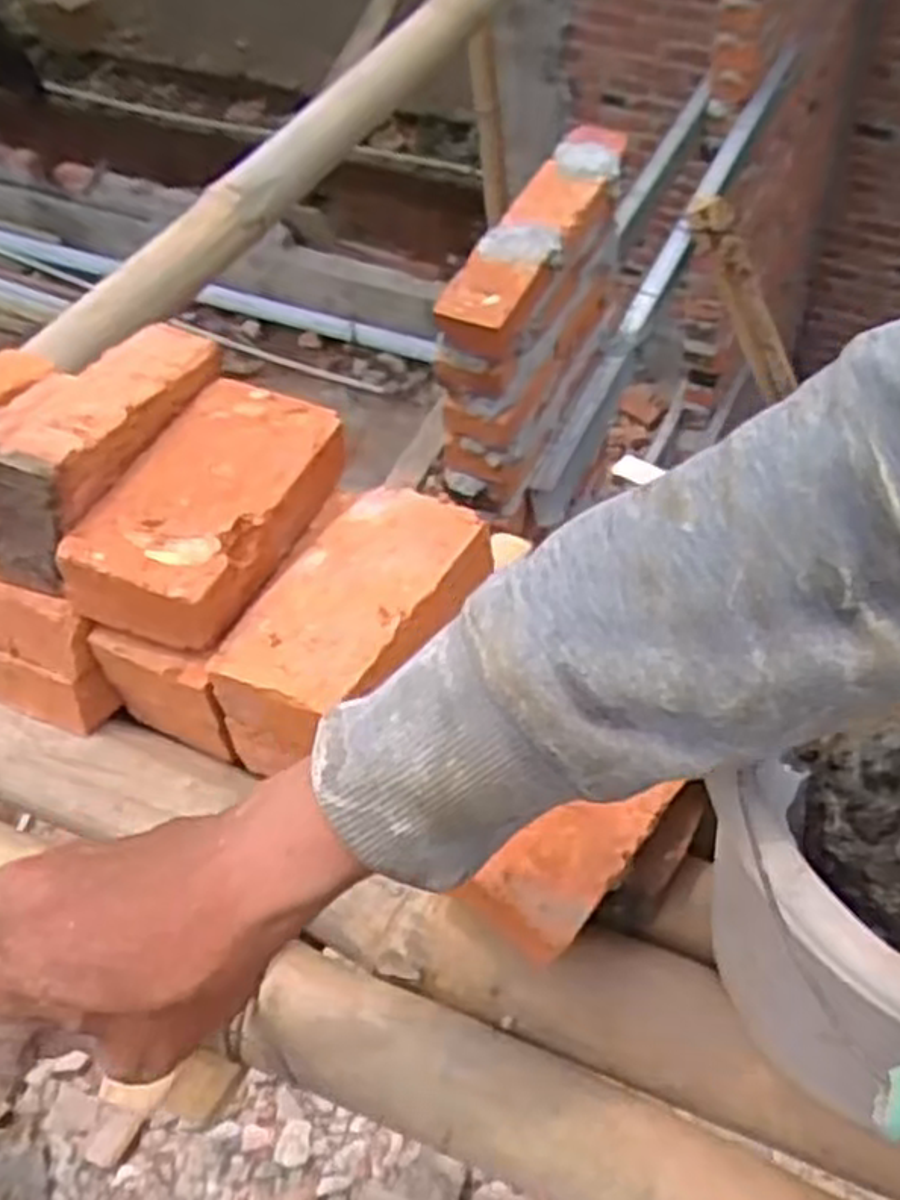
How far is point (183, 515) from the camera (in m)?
0.53
